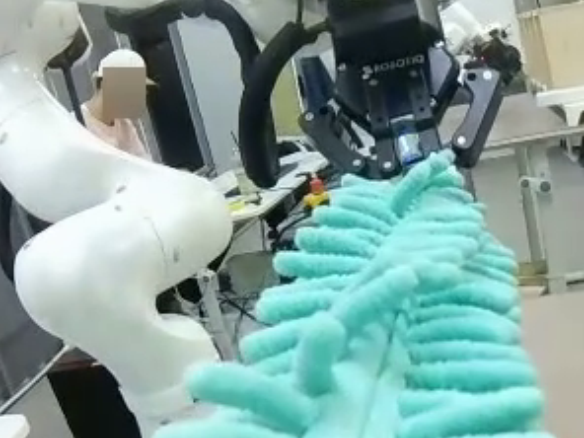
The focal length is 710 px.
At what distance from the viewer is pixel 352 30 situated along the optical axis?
1.393 ft

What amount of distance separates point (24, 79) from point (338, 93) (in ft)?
1.452

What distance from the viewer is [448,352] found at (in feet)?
0.498

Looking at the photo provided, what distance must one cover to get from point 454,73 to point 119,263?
1.219 ft

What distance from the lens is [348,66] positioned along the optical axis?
17.56 inches

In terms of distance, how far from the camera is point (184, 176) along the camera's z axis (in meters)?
0.768

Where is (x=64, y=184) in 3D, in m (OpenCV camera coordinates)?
(-0.237, -0.040, 0.717)

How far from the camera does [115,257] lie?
2.153 feet

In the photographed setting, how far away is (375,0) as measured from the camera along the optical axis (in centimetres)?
41.7

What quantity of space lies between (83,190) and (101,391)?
1.580 m

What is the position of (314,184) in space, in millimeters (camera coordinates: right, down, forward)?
(74, -116, 2366)

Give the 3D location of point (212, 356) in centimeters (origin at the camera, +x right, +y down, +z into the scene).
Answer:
(-8.6, 14.3, 73.6)

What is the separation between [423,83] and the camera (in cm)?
42.7

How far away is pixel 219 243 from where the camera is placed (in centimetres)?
76.5

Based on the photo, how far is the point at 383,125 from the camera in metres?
0.425
